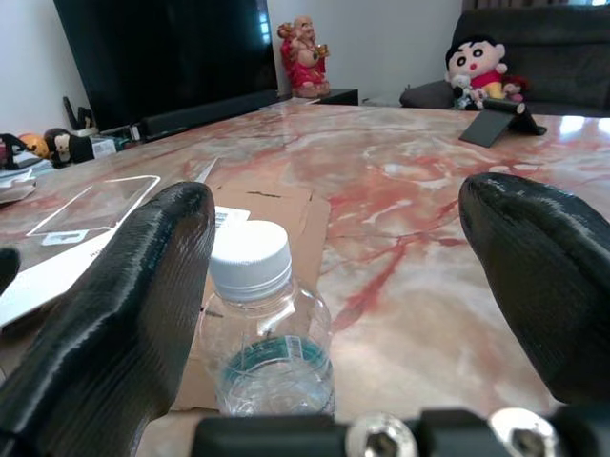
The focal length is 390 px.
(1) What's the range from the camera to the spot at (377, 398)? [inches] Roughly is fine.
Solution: 9
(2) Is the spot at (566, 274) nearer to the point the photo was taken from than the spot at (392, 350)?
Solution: Yes.
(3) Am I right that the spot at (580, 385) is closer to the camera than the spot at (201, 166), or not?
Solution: Yes.
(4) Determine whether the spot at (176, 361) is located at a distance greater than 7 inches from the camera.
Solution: No.
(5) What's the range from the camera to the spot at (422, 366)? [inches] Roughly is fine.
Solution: 9
